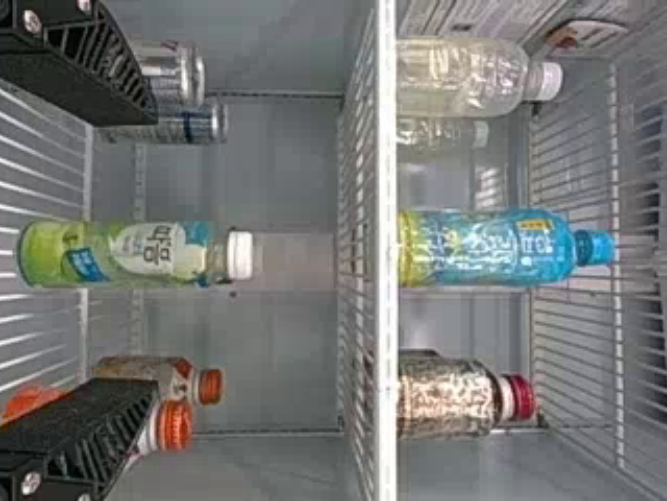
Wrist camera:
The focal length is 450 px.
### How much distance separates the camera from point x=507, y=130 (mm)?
686mm.

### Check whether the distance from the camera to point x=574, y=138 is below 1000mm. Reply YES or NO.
YES.

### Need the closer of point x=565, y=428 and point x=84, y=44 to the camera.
Point x=84, y=44.

